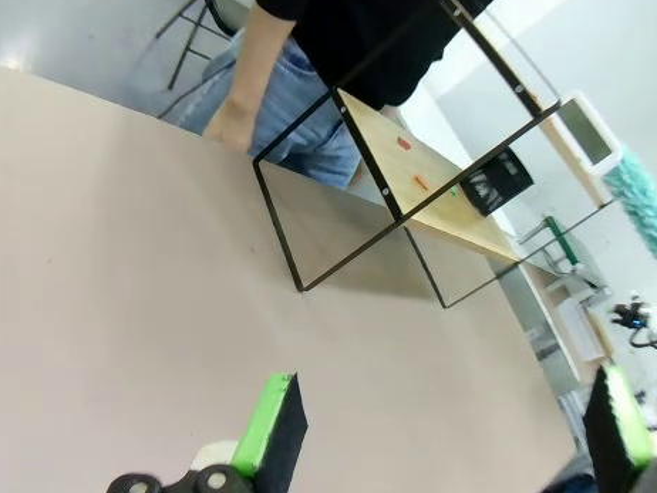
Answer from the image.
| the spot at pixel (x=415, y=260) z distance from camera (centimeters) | 95.1 |
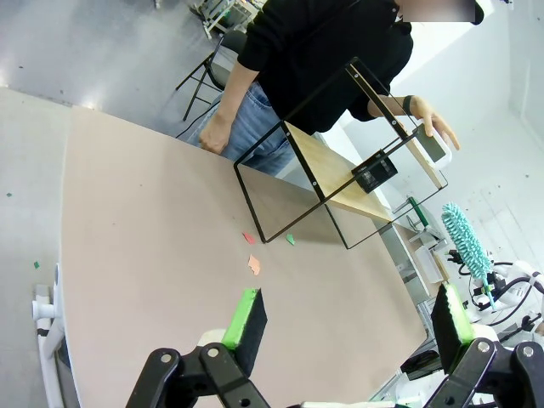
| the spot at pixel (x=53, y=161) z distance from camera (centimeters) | 114.0 |
